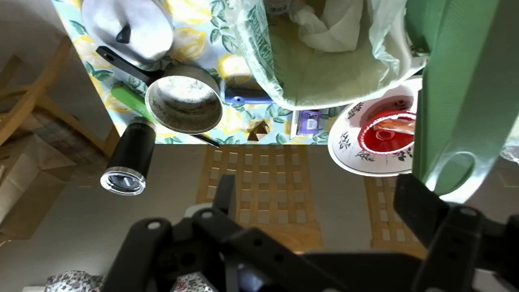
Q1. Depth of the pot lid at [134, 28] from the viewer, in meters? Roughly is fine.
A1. 0.53m

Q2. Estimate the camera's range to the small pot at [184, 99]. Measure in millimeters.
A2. 691mm

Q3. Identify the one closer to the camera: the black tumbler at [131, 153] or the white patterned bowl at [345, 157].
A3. the black tumbler

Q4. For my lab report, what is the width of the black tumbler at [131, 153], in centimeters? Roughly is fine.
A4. 8cm

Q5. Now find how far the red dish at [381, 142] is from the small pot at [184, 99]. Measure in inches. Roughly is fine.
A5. 19in

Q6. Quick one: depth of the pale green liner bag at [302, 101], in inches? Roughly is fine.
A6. 17in

